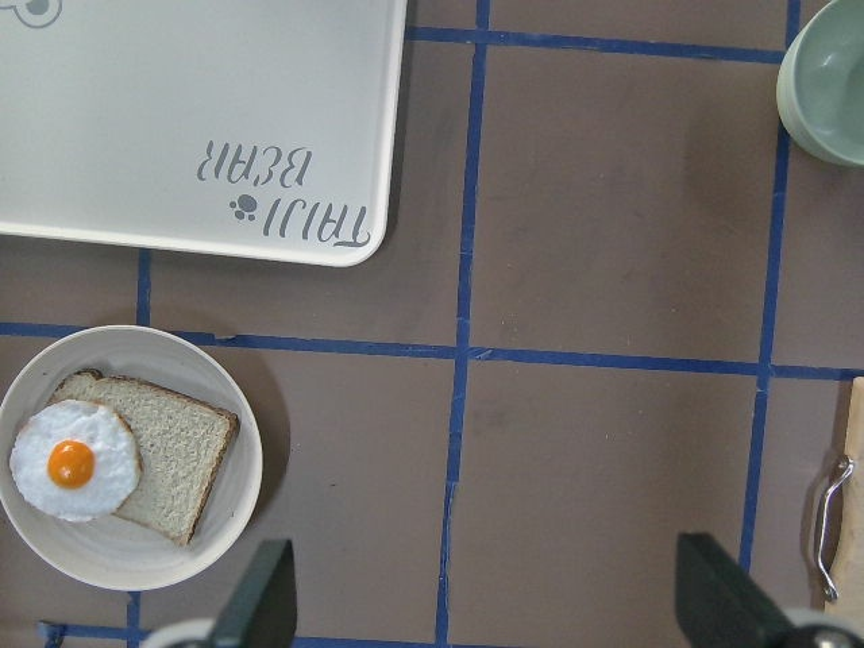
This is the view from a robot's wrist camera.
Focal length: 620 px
[request] Would the tray @ (218, 127) be on the right or left hand side of a person facing the camera head-on?
A. left
B. right
[reply] B.
[request] After a pan to centre the tray @ (218, 127) that stops halfway, on which side of centre does the tray @ (218, 127) remain, right or left?
A. left
B. right
[reply] A.
